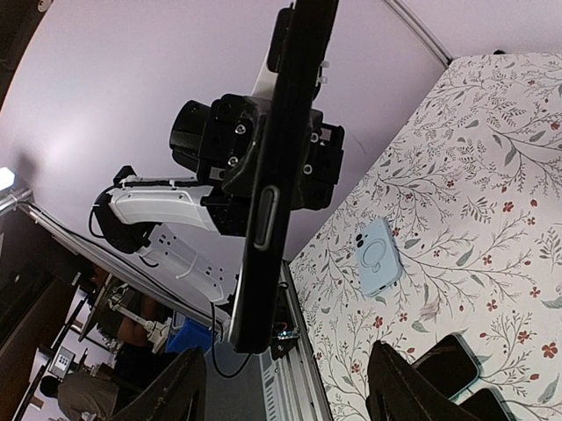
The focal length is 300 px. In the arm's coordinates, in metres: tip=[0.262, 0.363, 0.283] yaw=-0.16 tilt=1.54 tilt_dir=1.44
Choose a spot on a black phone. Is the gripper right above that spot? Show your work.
Black phone: at (448, 366)
Where the gripper would land: below the image
Gap right in the image ≈ -0.032 m
Gap up in the image ≈ 0.097 m
Image right, in the arm's axes = (cos(yaw), sin(yaw)) = (cos(-0.16), sin(-0.16)) = (0.987, -0.159)
Image up, in the arm's axes = (-sin(yaw), cos(yaw)) = (0.159, 0.987)
Move = gap right · image right + gap up · image up = -0.032 · (0.987, -0.159) + 0.097 · (0.159, 0.987) = (-0.016, 0.101) m
New position = tip + move = (0.262, 0.363) + (-0.016, 0.101) = (0.246, 0.464) m
Length of the move = √((-0.016)² + 0.101²) = 0.102 m
Lined up (within 0.02 m)? 0.102 ≥ 0.02, so no
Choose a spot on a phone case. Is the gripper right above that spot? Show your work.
Phone case: at (379, 265)
Where the gripper would land: below the image
Gap right in the image ≈ -0.062 m
Gap up in the image ≈ 0.313 m
Image right, in the arm's axes = (cos(yaw), sin(yaw)) = (cos(-0.16), sin(-0.16)) = (0.987, -0.159)
Image up, in the arm's axes = (-sin(yaw), cos(yaw)) = (0.159, 0.987)
Move = gap right · image right + gap up · image up = -0.062 · (0.987, -0.159) + 0.313 · (0.159, 0.987) = (-0.011, 0.319) m
New position = tip + move = (0.262, 0.363) + (-0.011, 0.319) = (0.251, 0.682) m
Length of the move = √((-0.011)² + 0.319²) = 0.319 m
Lined up (within 0.02 m)? 0.319 ≥ 0.02, so no
